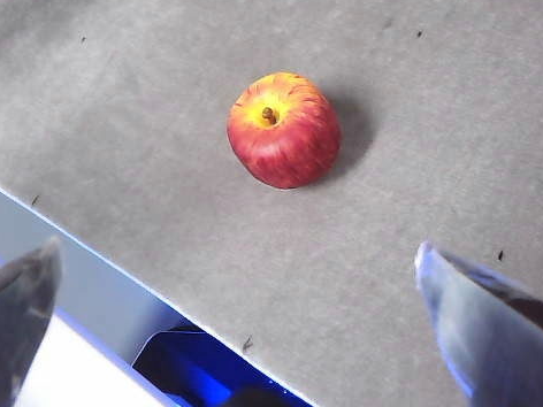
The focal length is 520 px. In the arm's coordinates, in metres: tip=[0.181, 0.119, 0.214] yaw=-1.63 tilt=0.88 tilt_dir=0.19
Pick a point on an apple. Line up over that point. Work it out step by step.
Apple: at (284, 135)
Spot straight below the gripper: (339, 354)
Error right in the picture ≈ -0.016 m
Error up in the picture ≈ 0.116 m
Picture right, in the arm's axes = (cos(yaw), sin(yaw)) = (cos(-1.63), sin(-1.63)) = (-0.059, -0.998)
Picture up, in the arm's axes = (-sin(yaw), cos(yaw)) = (0.998, -0.059)
Move = error right × picture right + error up × picture up = -0.016 × (-0.059, -0.998) + 0.116 × (0.998, -0.059) = (0.117, 0.009) m
Target = tip + move = (0.181, 0.119) + (0.117, 0.009) = (0.298, 0.128) m
Distance to move = √(0.117² + 0.009²) = 0.117 m
Lined up before moving (within 0.02 m)? 0.117 ≥ 0.02, so no
